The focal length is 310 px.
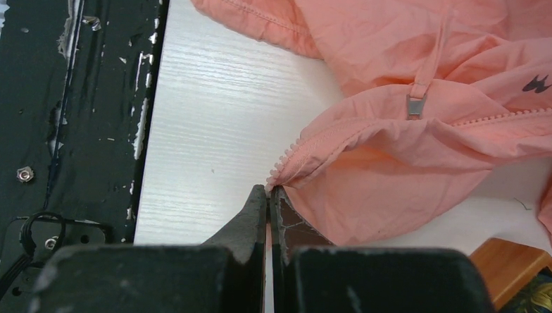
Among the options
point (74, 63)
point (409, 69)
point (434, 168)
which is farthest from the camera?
point (74, 63)

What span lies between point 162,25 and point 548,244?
36.0 centimetres

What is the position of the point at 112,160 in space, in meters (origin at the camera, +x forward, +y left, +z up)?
(0.228, 0.124, -0.003)

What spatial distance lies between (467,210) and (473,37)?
0.13 metres

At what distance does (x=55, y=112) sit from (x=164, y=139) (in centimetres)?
8.2

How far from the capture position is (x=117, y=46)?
233 millimetres

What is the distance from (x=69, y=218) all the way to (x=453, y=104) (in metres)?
0.27

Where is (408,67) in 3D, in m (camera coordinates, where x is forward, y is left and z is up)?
(0.207, -0.090, 0.060)

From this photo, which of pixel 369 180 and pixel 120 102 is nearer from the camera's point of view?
pixel 369 180

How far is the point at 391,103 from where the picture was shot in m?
0.19

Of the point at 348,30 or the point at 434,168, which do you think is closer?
the point at 434,168

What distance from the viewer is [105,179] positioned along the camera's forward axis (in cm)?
22.6

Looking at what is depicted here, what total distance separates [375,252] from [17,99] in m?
0.28

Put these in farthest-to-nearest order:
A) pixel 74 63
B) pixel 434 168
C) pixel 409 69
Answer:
pixel 74 63, pixel 409 69, pixel 434 168

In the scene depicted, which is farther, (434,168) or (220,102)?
(220,102)

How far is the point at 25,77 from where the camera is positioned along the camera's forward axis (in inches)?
8.80

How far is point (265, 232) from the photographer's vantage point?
0.09 meters

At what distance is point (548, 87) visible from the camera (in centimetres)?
18.1

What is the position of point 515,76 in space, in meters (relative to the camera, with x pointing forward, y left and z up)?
(0.181, -0.142, 0.047)

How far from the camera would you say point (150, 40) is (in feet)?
0.78

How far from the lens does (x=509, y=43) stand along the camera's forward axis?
0.645ft

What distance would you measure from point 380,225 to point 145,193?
172 mm

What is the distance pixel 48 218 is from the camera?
0.22 meters
